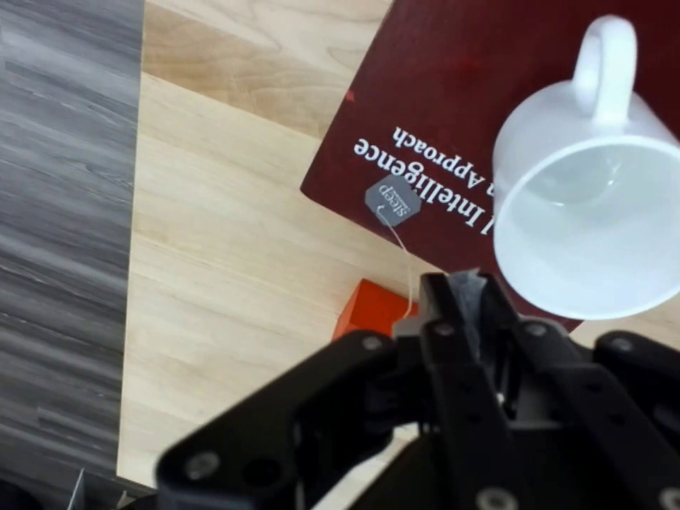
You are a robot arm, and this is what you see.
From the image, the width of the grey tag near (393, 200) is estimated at 26 mm.
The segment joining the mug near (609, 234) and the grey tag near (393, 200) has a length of 115 mm.
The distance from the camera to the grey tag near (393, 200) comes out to 299 mm.
